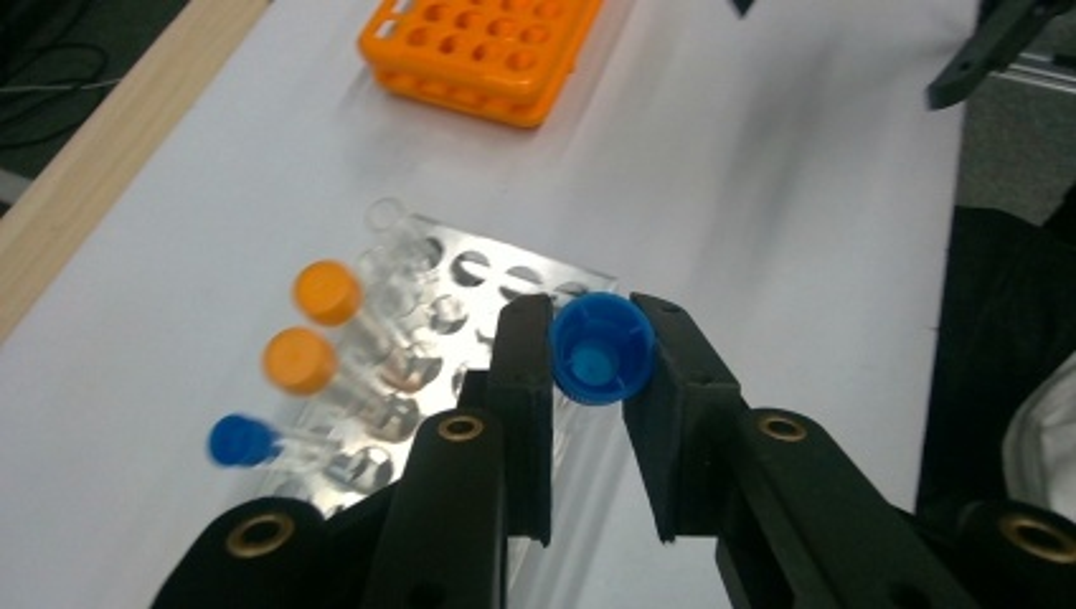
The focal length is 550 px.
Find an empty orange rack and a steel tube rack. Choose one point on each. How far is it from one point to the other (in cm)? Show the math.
Empty orange rack: pixel (478, 46), depth ≈ 33.2 cm
Steel tube rack: pixel (508, 272), depth ≈ 24.2 cm
Gap in the image plane ≈ 14.4 cm
Depth gap = 33.2 - 24.2 = 9.0 cm
Total distance = sqrt(gap in the image plane^2 + depth gap^2) = sqrt(14.4^2 + 9.0^2) = 17.0 cm
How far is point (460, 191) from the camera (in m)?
0.349
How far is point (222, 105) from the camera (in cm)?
39.1
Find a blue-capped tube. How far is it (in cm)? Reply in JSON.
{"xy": [239, 442], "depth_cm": 16.9}
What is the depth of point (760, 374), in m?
0.292
